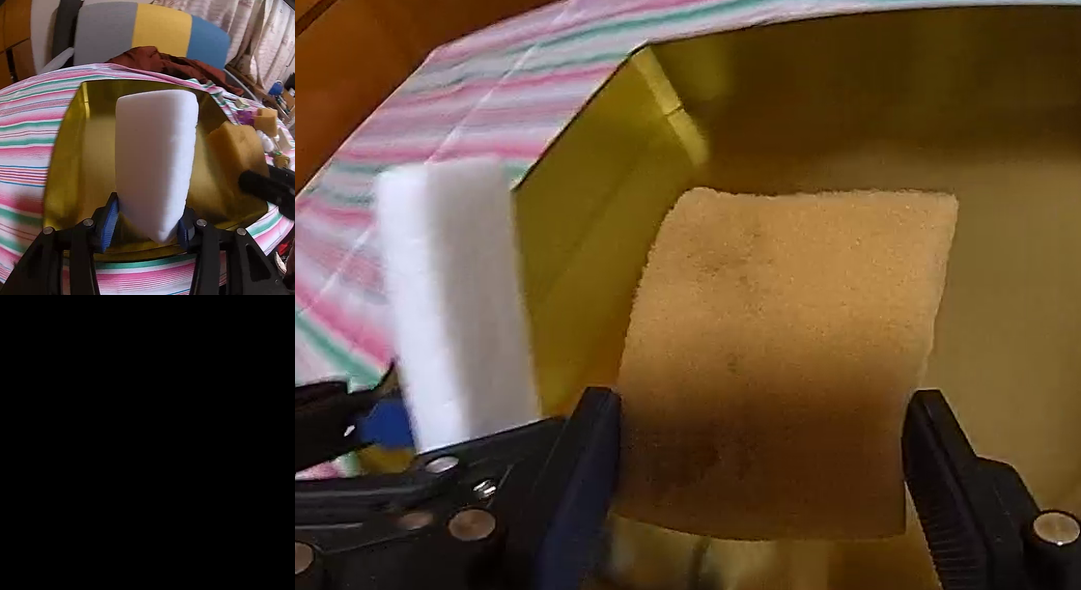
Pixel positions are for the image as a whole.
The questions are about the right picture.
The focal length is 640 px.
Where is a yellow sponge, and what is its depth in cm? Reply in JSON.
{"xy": [792, 358], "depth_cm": 11.4}
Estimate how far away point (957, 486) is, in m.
0.085
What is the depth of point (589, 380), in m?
0.282
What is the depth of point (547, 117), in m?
0.484
